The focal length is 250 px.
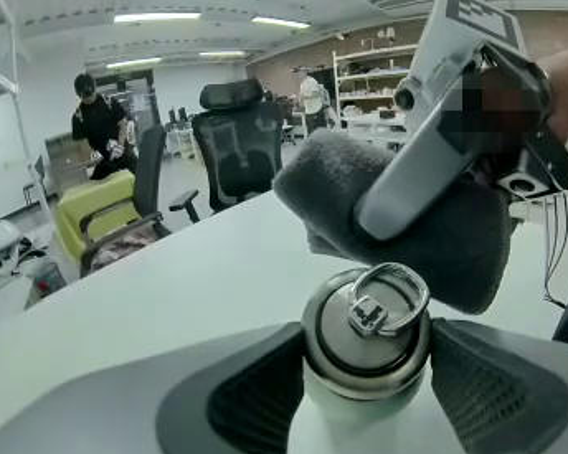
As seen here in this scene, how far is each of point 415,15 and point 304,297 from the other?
522.6 centimetres

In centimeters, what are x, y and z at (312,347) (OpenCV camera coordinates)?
(1.0, 5.1, 10.3)

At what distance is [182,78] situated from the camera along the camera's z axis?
5.486m

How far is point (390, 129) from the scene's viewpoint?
2.288m

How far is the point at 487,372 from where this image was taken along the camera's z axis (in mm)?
57

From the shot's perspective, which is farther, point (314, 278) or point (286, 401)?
point (314, 278)

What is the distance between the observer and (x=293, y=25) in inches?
153.06

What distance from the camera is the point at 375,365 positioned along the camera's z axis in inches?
3.58

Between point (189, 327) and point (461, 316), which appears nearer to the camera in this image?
point (461, 316)

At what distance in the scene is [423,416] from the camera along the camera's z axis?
0.482 ft

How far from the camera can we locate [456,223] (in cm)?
10.3

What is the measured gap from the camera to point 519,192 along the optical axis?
11.6cm

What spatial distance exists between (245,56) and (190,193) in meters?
5.629

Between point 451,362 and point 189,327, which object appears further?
point 189,327

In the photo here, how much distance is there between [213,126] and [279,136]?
1.247 ft

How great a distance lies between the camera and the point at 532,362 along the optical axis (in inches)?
1.82

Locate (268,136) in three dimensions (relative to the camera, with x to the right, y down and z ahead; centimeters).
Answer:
(-10.5, -51.2, 140.2)

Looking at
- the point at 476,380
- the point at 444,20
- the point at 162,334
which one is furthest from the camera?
the point at 162,334

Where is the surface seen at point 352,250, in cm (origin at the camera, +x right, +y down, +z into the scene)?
(3.2, 1.2, 11.8)

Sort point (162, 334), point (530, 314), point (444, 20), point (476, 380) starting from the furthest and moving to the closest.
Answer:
point (162, 334), point (530, 314), point (444, 20), point (476, 380)

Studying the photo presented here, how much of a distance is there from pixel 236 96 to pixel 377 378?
1513 millimetres

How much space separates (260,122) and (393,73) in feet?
12.006

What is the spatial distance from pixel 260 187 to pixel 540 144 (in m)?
1.450
